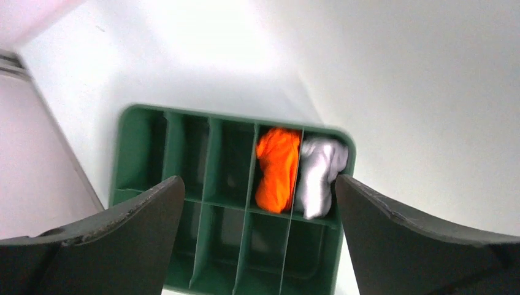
Operator: Which way should I jog the tool to line it up with the green tray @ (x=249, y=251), left or right?
A: left B: right
Robot: A
Operator: How much further along its pointing direction must the tool tip go to reach the level of the green tray?
A: 26 cm B: 16 cm C: 9 cm D: 6 cm
Robot: D
